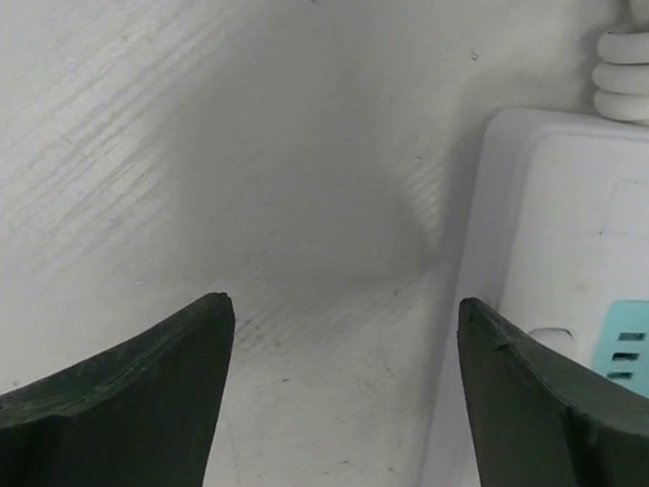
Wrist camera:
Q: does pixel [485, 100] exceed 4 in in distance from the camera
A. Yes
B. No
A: A
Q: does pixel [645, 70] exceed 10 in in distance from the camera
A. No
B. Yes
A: A
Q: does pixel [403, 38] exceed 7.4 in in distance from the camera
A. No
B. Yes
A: A
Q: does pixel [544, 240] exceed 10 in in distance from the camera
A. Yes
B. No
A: B
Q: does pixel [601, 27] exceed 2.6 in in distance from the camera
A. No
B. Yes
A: B
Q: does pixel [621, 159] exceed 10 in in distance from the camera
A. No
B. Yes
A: A
